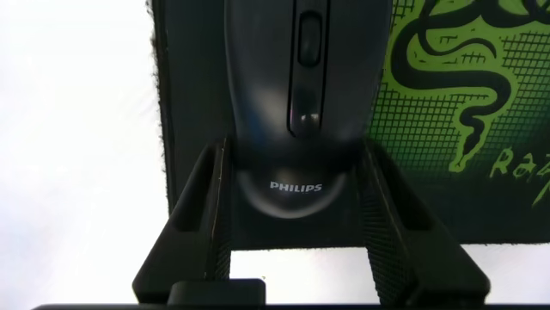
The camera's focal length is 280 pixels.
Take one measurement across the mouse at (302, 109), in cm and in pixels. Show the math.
True size ≈ 5.1 cm
Opposite edges: (233, 109), (372, 109)
Size in pixels = 372 - 233 = 139 px
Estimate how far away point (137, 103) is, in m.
0.127
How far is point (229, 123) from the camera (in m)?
0.134
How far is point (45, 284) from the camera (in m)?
0.162
